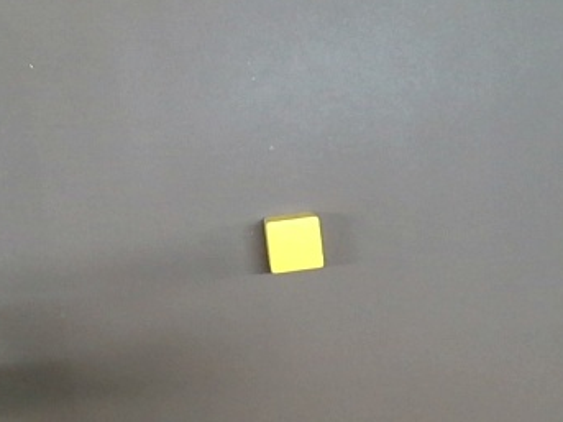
<question>Give the pixel coordinates of the block.</question>
<answer>(x=292, y=243)</answer>
